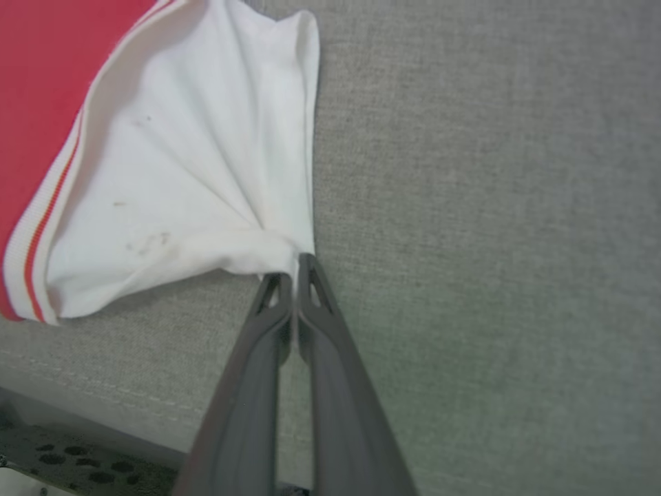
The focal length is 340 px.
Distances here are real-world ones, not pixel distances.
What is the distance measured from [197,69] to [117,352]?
125 mm

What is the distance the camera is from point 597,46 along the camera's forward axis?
12.7 cm

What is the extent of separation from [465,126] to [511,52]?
0.106 feet

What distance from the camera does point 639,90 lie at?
126mm

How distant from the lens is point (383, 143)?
0.13m

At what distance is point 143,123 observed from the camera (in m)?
0.13

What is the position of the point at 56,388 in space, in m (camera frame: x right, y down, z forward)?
(-0.125, 0.065, 0.138)

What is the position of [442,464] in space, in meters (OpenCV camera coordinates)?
(0.038, 0.074, 0.119)

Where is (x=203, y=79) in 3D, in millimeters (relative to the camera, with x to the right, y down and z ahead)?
(-50, -67, 128)

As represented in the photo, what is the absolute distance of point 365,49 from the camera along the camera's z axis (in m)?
0.13

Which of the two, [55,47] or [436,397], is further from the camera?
[55,47]

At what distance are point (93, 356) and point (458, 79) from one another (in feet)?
0.62

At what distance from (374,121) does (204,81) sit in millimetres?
69

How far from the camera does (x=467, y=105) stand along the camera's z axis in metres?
0.13

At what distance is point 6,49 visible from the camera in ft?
0.46

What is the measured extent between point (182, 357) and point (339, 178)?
0.318 feet

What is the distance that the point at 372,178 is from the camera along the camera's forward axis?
0.13m

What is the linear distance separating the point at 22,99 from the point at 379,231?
177 mm

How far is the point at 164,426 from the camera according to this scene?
0.428ft
